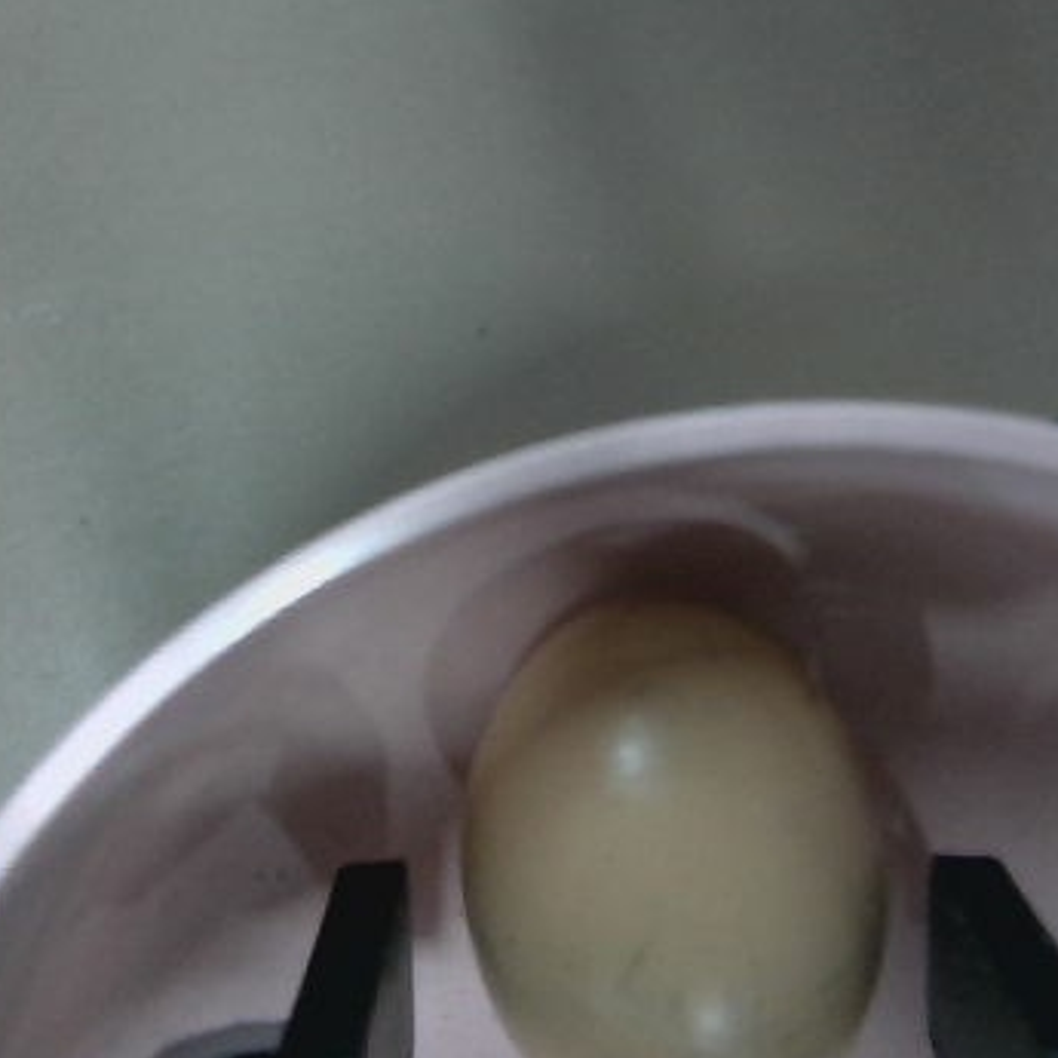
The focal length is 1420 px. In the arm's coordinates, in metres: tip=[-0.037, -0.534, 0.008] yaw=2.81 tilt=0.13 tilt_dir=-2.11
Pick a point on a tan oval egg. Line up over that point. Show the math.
Tan oval egg: at (673, 884)
Spot straight below the gripper: (664, 941)
Error right in the picture ≈ 0.000 m
Error up in the picture ≈ 0.013 m
Picture right, in the arm's axes = (cos(yaw), sin(yaw)) = (cos(2.81), sin(2.81)) = (-0.946, 0.326)
Picture up, in the arm's axes = (-sin(yaw), cos(yaw)) = (-0.326, -0.946)
Move = error right × picture right + error up × picture up = 0.000 × (-0.946, 0.326) + 0.013 × (-0.326, -0.946) = (-0.004, -0.012) m
Target = tip + move = (-0.037, -0.534) + (-0.004, -0.012) = (-0.041, -0.546) m
Distance to move = √((-0.004)² + (-0.012)²) = 0.013 m
Lined up to begin with (within 0.02 m)? 0.013 < 0.02, so yes
